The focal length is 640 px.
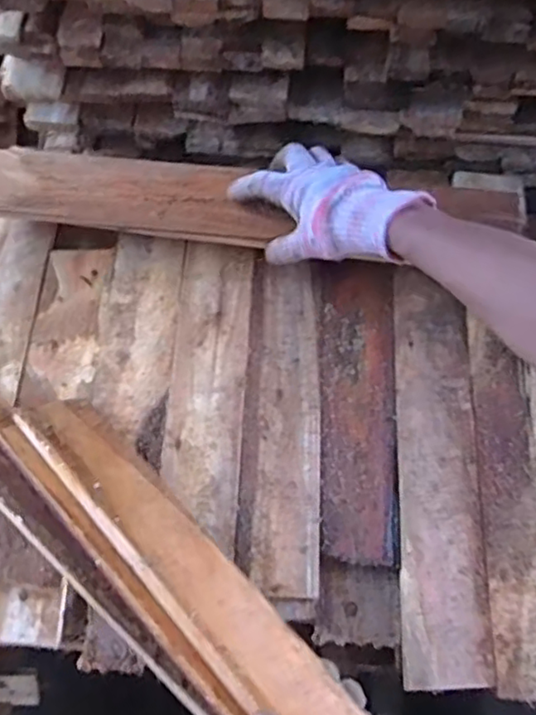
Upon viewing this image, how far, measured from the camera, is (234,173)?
24.74 inches

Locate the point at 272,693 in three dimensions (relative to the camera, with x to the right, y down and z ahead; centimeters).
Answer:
(0.3, 21.9, 41.3)

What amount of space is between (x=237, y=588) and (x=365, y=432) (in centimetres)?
18.7

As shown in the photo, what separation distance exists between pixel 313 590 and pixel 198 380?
0.701 feet

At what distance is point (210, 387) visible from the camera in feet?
1.971

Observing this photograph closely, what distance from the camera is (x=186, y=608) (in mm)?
439

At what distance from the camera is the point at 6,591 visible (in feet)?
1.761

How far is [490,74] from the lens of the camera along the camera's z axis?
628 mm

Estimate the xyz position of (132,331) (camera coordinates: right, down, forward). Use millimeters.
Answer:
(-132, -25, 624)

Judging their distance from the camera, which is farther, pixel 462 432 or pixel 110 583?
pixel 462 432

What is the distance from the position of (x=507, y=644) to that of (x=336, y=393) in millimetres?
251

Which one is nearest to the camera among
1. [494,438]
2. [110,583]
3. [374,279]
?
[110,583]

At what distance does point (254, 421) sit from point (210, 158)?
0.353 meters

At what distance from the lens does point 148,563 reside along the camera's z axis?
454mm

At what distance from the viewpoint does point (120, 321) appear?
629 millimetres

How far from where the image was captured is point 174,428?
58.3cm

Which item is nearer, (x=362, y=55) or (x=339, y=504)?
(x=339, y=504)

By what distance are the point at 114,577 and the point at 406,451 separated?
274mm

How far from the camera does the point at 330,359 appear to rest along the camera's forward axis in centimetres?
61.4

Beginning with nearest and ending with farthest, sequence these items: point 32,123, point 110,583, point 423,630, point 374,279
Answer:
point 110,583, point 423,630, point 374,279, point 32,123

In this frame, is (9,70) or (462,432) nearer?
(462,432)

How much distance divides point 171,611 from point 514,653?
27.9 cm

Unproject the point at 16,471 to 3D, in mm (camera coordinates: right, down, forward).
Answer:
(-202, 91, 511)
